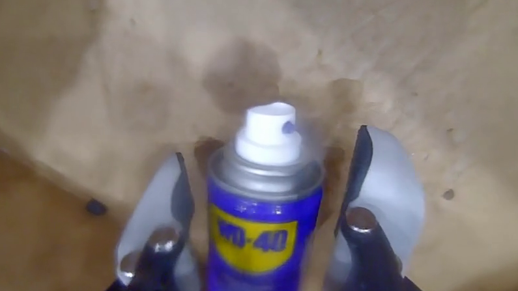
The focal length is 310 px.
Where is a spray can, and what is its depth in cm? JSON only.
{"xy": [263, 179], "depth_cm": 9.0}
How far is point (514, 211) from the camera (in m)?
0.15
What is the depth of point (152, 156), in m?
0.15
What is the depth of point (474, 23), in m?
0.11
